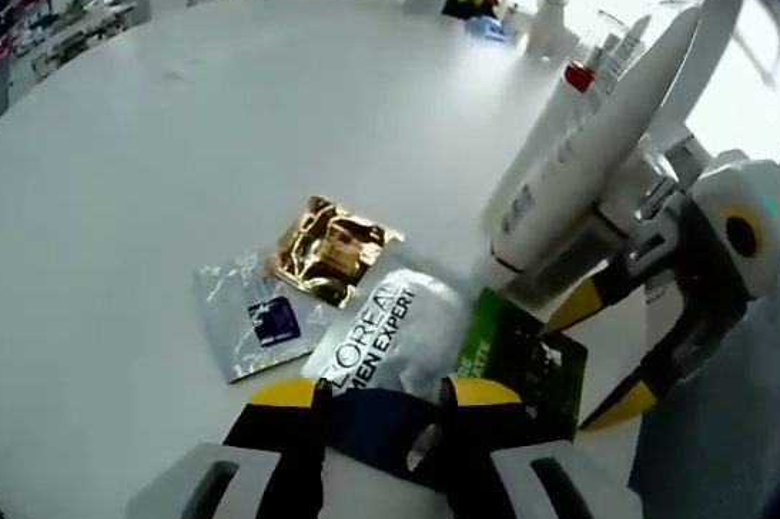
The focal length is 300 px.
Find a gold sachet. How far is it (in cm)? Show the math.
Location: (325, 251)
Edges: (289, 228), (366, 270)
Apparent size = sqrt((366 - 289)^2 + (270 - 228)^2) = 88 px
True size: about 5.2 cm
Depth = focal length * true size / apparent size = 300 * 5.2 / 88 = 17.7 cm
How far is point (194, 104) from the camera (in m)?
0.234
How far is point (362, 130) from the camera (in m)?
0.243
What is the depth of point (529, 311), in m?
0.169
